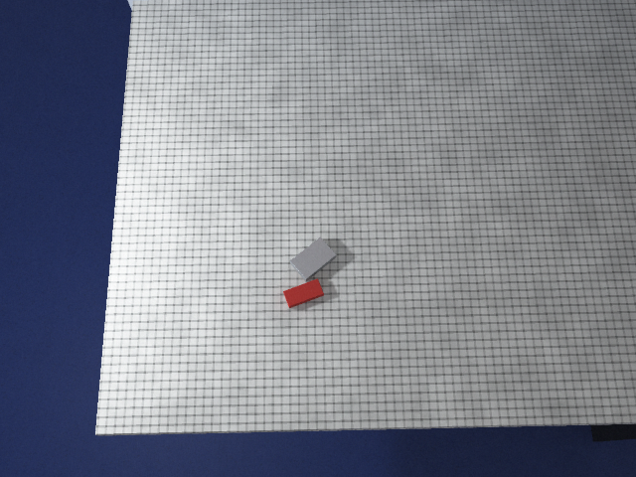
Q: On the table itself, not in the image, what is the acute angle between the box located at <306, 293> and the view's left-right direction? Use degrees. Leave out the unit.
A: 21
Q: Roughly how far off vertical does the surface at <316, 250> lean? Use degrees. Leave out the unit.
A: 90
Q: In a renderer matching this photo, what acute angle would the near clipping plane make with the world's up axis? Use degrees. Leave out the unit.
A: 71
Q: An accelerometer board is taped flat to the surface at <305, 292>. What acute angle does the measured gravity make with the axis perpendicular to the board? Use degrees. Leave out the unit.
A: 0
